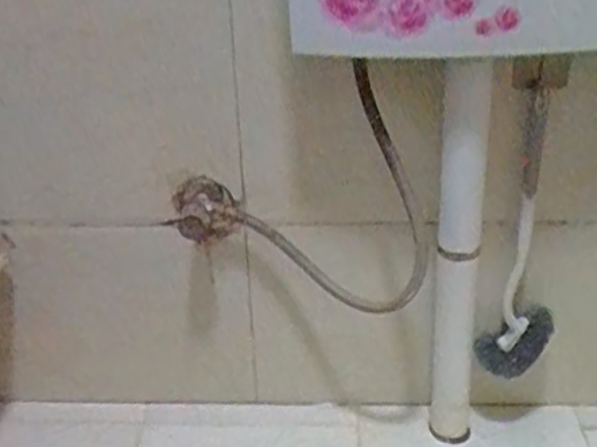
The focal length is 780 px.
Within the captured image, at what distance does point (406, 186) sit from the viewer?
87.8 cm

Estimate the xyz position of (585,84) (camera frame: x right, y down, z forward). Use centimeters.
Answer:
(31.2, -15.2, 85.0)

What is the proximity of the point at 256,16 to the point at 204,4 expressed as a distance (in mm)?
80

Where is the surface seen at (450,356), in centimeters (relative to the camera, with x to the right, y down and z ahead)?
(20.3, 17.7, 104.4)

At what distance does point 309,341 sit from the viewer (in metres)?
1.07

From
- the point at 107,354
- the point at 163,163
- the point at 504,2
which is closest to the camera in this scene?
the point at 504,2

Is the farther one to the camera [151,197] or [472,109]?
[151,197]

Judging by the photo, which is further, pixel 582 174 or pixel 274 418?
pixel 274 418

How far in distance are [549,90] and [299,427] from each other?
0.55 m

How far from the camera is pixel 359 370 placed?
3.578 ft

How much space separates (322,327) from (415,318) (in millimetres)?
125

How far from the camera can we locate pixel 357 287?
0.95 m

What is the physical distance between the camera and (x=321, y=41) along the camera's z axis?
2.535 feet

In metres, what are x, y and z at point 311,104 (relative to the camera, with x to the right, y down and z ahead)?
(0.015, -0.131, 0.860)

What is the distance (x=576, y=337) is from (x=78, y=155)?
677mm

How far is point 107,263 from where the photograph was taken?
3.390 ft

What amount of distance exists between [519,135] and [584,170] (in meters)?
0.10

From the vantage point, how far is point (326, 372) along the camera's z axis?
109.9 centimetres

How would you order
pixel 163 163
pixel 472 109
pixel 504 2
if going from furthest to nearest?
pixel 163 163
pixel 472 109
pixel 504 2

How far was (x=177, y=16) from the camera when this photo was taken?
78.6cm

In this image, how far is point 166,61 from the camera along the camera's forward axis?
33.95 inches

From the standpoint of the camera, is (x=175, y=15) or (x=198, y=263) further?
(x=198, y=263)

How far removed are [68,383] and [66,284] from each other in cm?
17.6
